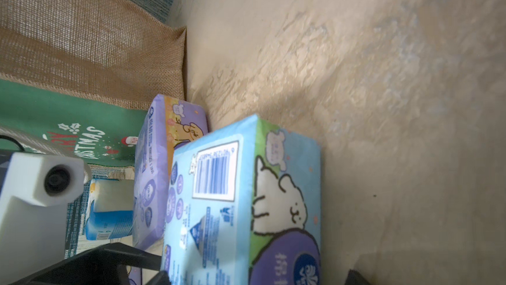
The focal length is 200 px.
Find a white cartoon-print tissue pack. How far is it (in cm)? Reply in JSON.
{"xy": [241, 255], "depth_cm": 7.9}
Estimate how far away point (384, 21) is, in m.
0.101
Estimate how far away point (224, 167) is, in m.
0.096
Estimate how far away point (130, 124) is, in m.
0.277
